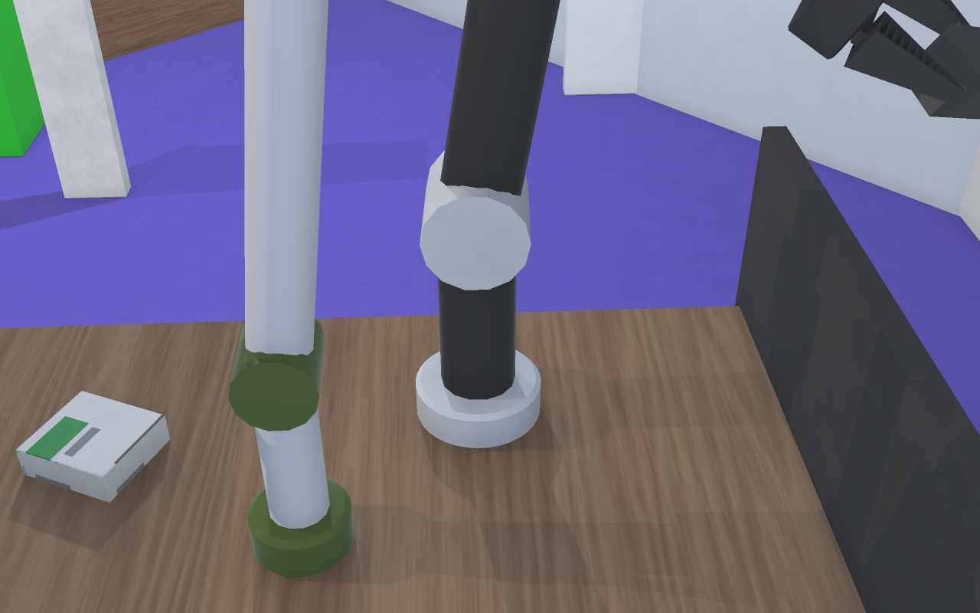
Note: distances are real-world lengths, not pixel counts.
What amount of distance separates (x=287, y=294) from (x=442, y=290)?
0.194 meters

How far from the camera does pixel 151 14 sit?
3.384m

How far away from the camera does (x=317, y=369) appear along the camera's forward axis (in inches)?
25.93

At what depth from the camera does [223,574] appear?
29.07 inches

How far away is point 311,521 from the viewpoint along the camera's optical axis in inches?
28.59

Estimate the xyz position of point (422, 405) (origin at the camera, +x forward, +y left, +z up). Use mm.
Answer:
(845, 53, -78)

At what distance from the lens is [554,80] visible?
3.207m

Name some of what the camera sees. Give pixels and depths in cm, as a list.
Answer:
- box (93, 446): 80.5 cm

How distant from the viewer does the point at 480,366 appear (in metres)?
0.817

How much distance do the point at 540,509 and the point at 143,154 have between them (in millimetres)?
2310

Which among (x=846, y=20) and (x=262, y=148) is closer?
(x=262, y=148)

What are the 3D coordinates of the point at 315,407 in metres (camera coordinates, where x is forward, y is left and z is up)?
(0.655, 0.106, -0.061)

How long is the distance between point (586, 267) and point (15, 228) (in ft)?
4.371

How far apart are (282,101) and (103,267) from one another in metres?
1.974

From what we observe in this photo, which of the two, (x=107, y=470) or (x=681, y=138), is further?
(x=681, y=138)

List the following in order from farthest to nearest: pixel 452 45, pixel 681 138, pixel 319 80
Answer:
pixel 452 45 > pixel 681 138 > pixel 319 80

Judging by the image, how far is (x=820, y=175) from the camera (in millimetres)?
2720

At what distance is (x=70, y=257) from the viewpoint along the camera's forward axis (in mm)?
2413
